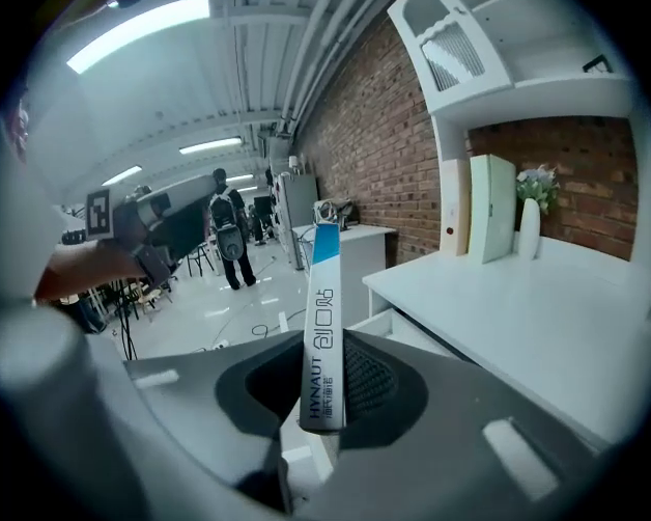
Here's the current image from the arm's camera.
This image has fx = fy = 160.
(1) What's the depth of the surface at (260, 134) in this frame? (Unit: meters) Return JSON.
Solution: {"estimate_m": 2.67}
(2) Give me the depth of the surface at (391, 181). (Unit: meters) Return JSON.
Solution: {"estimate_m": 1.02}
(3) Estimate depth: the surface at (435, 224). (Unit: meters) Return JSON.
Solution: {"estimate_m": 0.79}
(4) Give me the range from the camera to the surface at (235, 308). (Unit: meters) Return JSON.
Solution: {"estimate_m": 1.71}
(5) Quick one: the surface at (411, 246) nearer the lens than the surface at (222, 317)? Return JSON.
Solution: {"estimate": true}
